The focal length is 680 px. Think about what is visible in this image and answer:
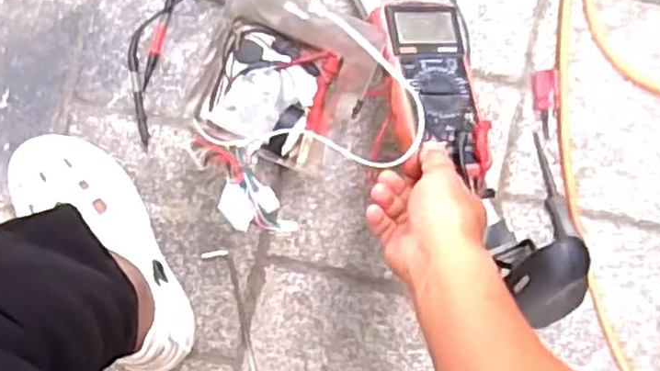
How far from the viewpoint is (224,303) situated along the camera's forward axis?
2.563ft

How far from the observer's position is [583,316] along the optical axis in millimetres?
860

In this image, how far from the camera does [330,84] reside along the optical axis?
763mm

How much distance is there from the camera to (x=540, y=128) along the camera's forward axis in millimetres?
832

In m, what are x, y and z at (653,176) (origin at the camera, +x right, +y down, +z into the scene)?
(0.354, -0.011, 0.858)

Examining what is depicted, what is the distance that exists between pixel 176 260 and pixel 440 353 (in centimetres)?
36.9

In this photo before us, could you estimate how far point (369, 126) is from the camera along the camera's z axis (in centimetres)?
79.4

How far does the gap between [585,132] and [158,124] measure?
483mm

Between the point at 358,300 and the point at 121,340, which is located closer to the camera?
the point at 121,340

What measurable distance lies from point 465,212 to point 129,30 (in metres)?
0.416

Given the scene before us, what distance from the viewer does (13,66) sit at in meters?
0.715

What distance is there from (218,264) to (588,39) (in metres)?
0.489

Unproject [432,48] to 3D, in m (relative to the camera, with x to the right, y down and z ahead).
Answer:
(0.097, -0.138, 0.711)

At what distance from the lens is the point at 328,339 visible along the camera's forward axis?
80.7 cm

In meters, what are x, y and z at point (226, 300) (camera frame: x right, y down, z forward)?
(-0.121, 0.133, 0.782)

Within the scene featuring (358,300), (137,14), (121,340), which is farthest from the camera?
(358,300)

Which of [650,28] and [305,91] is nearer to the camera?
[305,91]

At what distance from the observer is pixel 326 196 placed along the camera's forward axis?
0.797 metres

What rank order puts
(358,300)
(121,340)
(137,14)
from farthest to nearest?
(358,300), (137,14), (121,340)

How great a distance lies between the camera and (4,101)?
715mm

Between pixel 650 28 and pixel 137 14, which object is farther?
pixel 650 28

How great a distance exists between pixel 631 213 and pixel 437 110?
304 mm

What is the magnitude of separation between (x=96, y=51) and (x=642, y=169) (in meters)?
0.632
